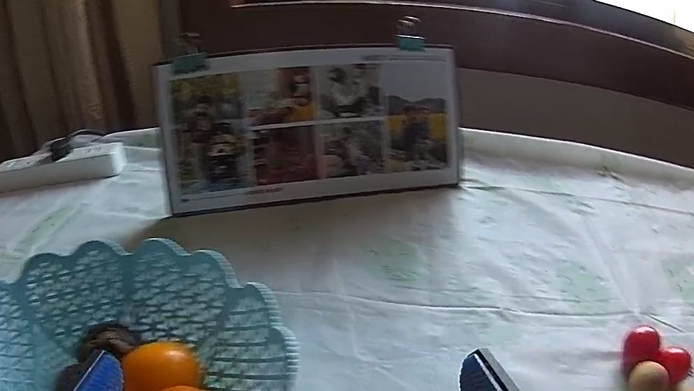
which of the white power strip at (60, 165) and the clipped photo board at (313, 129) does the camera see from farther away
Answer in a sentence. The white power strip sits farther back.
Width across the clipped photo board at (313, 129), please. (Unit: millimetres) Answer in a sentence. I'd say 141 millimeters.
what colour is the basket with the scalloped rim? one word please blue
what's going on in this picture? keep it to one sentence a table with a pale cloth holds a basket with orange fruit in it, a board of photos held by clips, a white power strip and a few small red and tan objects, with blue gripper tips at the bottom edge.
